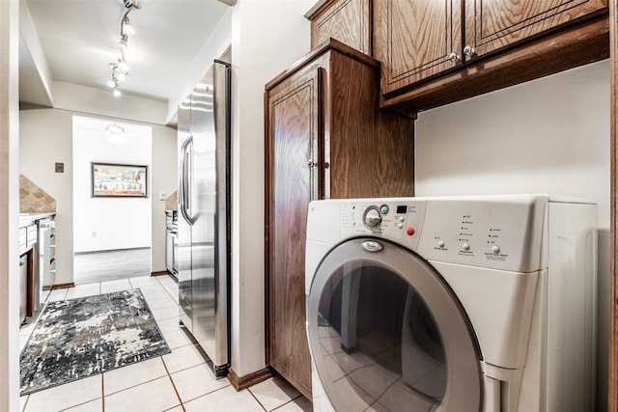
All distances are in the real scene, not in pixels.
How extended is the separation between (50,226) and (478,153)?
175 inches

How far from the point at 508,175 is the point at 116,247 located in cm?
742

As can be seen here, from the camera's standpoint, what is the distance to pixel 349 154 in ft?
4.39

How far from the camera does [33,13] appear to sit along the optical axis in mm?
2367

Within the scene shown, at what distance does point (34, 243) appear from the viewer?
106 inches

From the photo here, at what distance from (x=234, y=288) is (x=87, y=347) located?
1.33m

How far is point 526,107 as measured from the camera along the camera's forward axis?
4.09 ft

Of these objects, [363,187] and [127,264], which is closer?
[363,187]

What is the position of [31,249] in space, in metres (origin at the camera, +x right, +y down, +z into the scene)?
(-2.50, 0.39, 2.59)

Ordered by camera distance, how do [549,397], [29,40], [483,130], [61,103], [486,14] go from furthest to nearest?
[61,103] > [29,40] > [483,130] > [486,14] > [549,397]

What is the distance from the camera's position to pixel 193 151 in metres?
2.10

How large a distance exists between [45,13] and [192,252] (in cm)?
235

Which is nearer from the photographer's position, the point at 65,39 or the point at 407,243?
the point at 407,243

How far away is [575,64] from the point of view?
1.08 meters

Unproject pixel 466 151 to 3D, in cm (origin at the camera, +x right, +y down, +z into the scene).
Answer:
(80, -27, 145)

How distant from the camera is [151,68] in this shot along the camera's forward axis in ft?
10.9

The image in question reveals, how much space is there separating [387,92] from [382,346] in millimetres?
1126

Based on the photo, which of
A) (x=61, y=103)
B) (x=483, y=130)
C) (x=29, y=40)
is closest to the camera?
(x=483, y=130)

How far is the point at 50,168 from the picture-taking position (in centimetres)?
361

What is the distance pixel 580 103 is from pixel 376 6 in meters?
1.02

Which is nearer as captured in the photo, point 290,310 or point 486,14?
point 486,14

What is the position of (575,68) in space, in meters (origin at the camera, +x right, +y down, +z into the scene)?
(1.03, -0.53, 1.11)

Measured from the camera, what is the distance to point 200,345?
2.12m
